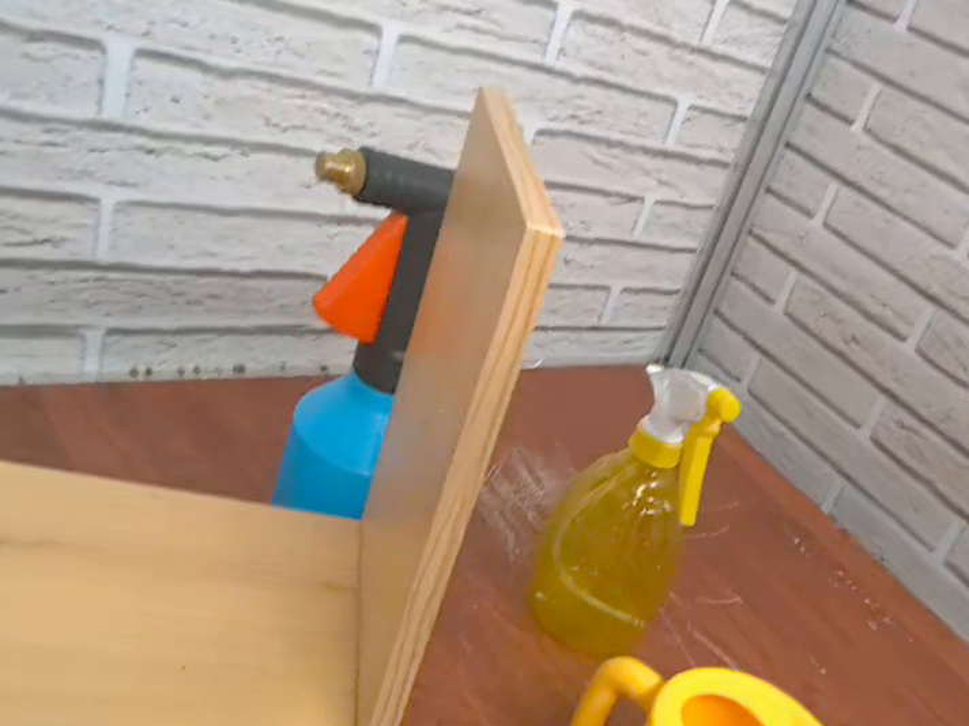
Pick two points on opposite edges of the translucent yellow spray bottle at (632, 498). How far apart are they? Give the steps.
Physical size ≈ 17.9 cm
Edges: (574, 647), (682, 370)
Size in the image = √((682 - 574)² + (647 - 370)²) = 297 px
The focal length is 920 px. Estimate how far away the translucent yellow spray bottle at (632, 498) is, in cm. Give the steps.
Distance = focal length × physical size / size in the image = 920 × 17.9 / 297 = 55.4 cm
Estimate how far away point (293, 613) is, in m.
0.412
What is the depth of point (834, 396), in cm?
89.4
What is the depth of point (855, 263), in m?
0.870
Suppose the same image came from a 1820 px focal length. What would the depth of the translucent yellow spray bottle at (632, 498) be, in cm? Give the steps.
Distance = focal length × physical size / size in the image = 1820 × 17.9 / 297 = 109.7 cm
